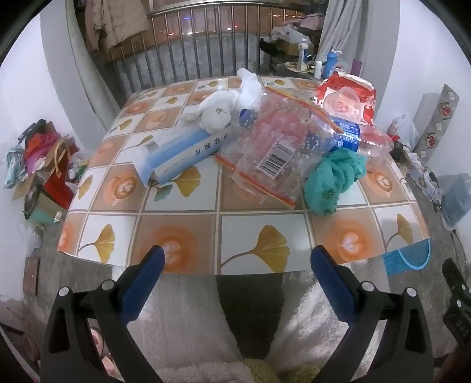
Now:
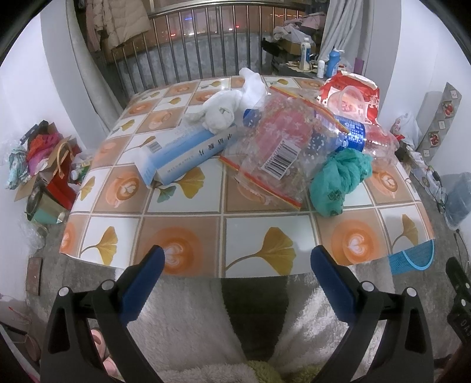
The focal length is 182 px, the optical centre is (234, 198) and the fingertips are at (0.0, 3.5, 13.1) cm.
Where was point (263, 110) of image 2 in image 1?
[259, 110]
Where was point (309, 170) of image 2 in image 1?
[304, 169]
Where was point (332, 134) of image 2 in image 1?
[327, 135]
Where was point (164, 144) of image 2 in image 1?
[161, 144]
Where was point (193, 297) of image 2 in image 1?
[189, 295]
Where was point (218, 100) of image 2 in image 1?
[214, 101]
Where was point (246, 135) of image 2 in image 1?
[242, 136]
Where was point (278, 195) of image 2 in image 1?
[272, 194]
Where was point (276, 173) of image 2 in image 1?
[271, 172]
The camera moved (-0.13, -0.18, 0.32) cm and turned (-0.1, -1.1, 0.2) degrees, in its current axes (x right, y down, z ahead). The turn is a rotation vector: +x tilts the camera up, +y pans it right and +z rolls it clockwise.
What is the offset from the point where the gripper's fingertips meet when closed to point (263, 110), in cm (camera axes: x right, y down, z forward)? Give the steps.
Same point in image 1: (259, 110)
Lens distortion: small
Corrected for the turn = (259, 110) rotated by (0.1, 1.1, -0.2) degrees = (262, 109)
Shift in x = 262 - 263 = -1 px, too small to triangulate
Depth: about 22.4 cm
Right of the camera: about 3.9 cm
Down from the camera: about -11.9 cm
Offset = (right, down, depth) - fingertips = (3.9, -11.9, 22.4) - (0.0, 3.5, 13.1) = (3.9, -15.4, 9.3) cm
Would the fingertips close on that exact spot? no
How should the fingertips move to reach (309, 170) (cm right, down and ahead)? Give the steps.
Same point in image 1: (304, 169)
Lens distortion: small
Corrected for the turn = (304, 169) rotated by (0.1, 1.1, -0.2) degrees = (308, 168)
Shift in y = 168 - 170 = -2 px, too small to triangulate
Depth: about 18.9 cm
Right of the camera: about 8.4 cm
Down from the camera: about -3.1 cm
Offset = (right, down, depth) - fingertips = (8.4, -3.1, 18.9) - (0.0, 3.5, 13.1) = (8.4, -6.6, 5.8) cm
Would the fingertips close on that exact spot? no
